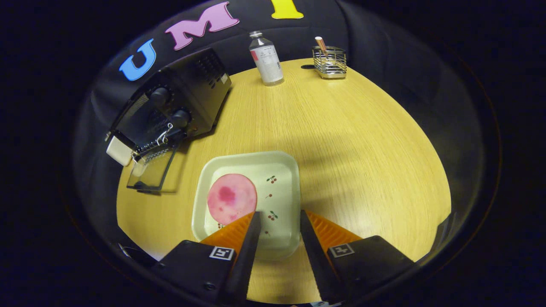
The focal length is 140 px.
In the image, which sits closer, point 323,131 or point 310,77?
point 323,131

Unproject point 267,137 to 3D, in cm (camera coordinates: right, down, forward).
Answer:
(-1.7, -4.1, 22.9)

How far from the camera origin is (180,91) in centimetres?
16.4

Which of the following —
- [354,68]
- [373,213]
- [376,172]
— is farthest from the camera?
[354,68]

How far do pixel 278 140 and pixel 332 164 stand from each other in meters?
0.094

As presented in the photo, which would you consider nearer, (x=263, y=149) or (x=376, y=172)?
(x=376, y=172)

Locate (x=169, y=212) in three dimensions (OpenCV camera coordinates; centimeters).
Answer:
(-22.0, 12.7, 20.2)

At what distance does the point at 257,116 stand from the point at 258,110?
0.020 m

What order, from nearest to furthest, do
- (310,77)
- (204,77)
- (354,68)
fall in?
(204,77)
(310,77)
(354,68)

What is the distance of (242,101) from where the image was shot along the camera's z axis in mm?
317

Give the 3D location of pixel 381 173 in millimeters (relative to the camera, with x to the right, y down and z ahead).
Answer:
(140, 22, 149)

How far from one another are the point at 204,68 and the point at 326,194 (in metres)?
0.358

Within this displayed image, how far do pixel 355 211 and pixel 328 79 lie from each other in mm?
353

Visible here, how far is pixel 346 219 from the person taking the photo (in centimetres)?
13.6

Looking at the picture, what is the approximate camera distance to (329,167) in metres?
0.176

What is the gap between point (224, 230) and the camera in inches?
4.05

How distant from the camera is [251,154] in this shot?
0.194 meters

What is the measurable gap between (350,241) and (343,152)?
13.9 centimetres

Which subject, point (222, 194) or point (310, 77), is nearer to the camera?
point (222, 194)

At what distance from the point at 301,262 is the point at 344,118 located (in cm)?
25.3

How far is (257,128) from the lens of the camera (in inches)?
9.77

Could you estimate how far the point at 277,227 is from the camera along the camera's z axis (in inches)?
5.83

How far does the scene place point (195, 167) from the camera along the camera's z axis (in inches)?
9.55
